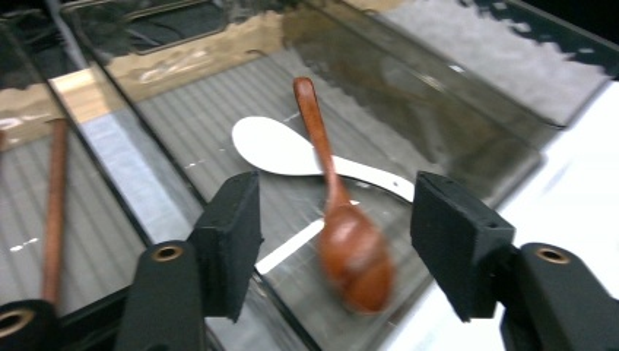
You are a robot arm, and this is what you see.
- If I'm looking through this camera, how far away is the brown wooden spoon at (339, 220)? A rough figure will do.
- Roughly 7 inches from the viewpoint.
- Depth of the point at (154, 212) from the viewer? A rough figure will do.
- 8 inches or so.
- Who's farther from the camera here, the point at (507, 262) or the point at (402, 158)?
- The point at (402, 158), it's more distant.
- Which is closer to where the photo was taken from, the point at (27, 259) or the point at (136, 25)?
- The point at (27, 259).
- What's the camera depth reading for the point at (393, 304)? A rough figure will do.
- Roughly 7 inches.
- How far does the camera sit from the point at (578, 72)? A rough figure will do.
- The depth is 11 inches.
